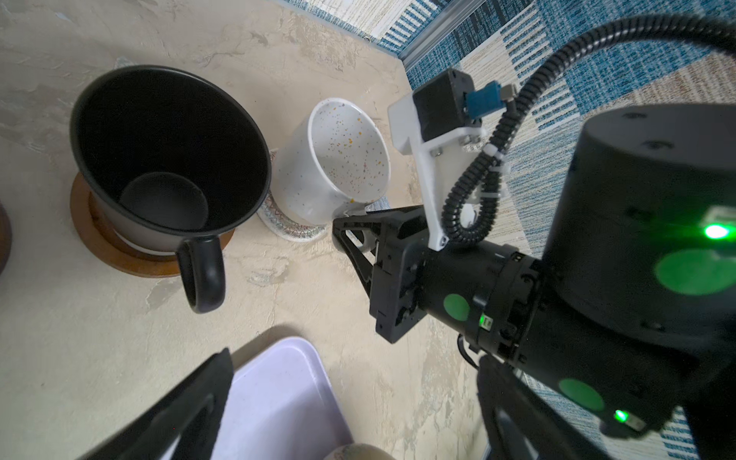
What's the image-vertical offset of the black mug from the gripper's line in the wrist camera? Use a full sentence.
Looking through the wrist camera, the vertical separation between the gripper's forward line and the black mug is 4.8 centimeters up.
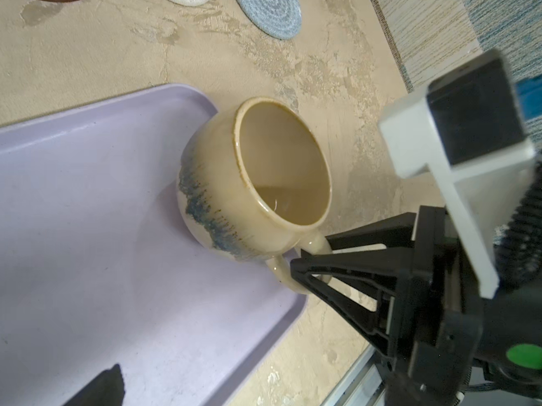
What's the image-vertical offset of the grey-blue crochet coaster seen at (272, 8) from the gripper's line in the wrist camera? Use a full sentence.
Looking through the wrist camera, the vertical separation between the gripper's forward line and the grey-blue crochet coaster seen at (272, 8) is 16.1 centimeters up.
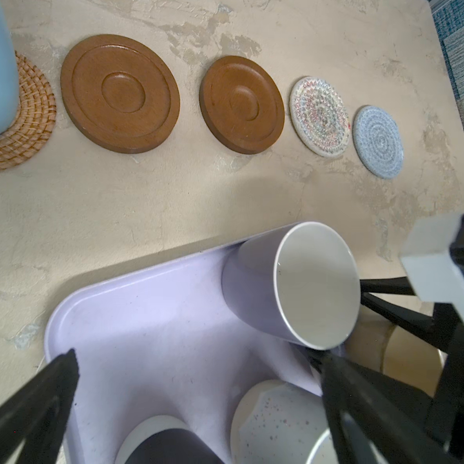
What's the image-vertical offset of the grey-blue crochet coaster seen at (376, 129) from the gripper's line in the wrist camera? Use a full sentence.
Looking through the wrist camera, the vertical separation between the gripper's forward line and the grey-blue crochet coaster seen at (376, 129) is 2.5 centimeters up.
